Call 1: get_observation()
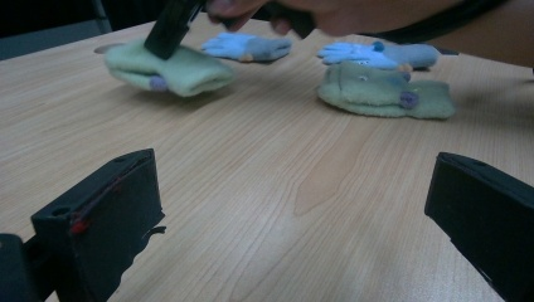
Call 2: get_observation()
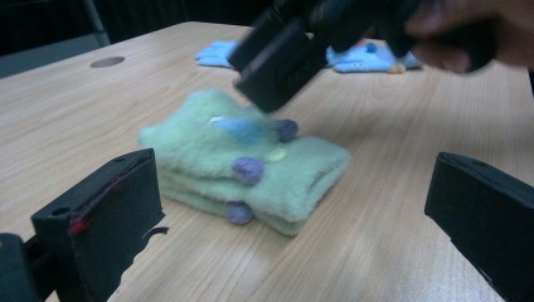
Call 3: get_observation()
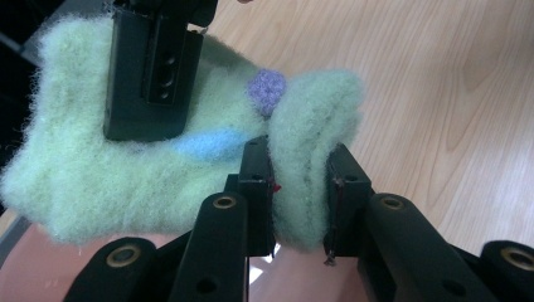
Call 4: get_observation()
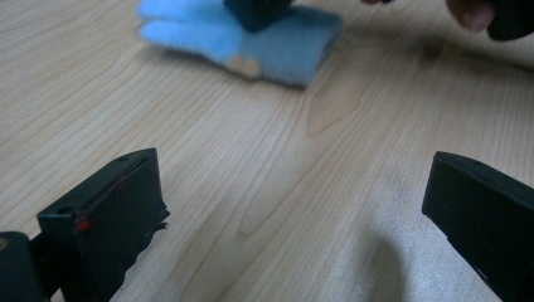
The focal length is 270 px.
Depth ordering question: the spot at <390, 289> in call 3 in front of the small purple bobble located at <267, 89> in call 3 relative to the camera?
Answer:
yes
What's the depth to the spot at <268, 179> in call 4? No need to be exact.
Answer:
120 millimetres
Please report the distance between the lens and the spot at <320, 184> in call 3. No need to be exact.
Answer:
87 millimetres
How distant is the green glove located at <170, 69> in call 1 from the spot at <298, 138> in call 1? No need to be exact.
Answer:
125 millimetres
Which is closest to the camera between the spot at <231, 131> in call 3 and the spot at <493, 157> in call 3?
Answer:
the spot at <231, 131> in call 3
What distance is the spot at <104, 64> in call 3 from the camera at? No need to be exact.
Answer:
117 millimetres
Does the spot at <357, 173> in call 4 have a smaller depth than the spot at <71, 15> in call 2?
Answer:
yes
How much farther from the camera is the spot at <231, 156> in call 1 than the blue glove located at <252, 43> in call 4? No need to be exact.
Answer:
54 millimetres
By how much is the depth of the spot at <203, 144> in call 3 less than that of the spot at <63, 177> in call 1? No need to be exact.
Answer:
85 millimetres
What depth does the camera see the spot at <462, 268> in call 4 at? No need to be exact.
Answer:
98 millimetres
